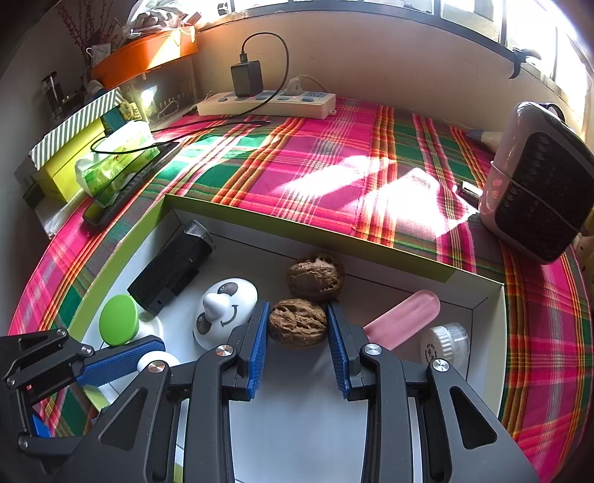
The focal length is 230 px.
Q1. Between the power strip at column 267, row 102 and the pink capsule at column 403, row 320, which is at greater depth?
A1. The power strip is the more distant one.

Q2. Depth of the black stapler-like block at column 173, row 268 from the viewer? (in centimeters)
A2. Close to 12.4 centimeters.

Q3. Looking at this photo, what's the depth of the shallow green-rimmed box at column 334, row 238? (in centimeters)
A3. The camera is 12.1 centimeters from the shallow green-rimmed box at column 334, row 238.

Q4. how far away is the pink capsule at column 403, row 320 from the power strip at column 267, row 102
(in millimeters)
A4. ~347 millimeters

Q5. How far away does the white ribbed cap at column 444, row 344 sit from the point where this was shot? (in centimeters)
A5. Estimated at 8.5 centimeters.

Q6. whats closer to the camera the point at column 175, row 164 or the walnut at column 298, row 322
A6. It looks like the walnut at column 298, row 322 is nearer.

